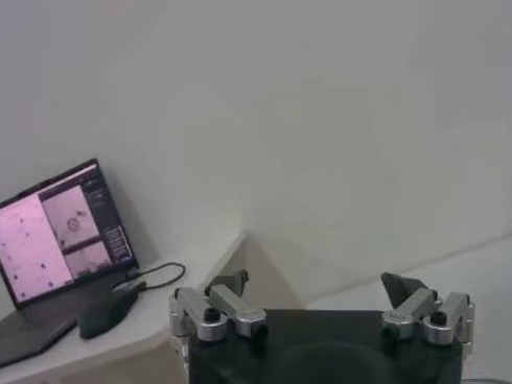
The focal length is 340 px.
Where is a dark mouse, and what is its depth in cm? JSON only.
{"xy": [105, 313], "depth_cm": 47.8}
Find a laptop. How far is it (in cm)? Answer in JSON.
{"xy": [53, 230], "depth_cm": 75.5}
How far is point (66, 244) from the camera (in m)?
0.754
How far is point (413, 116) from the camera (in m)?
0.619
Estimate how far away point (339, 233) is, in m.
0.695
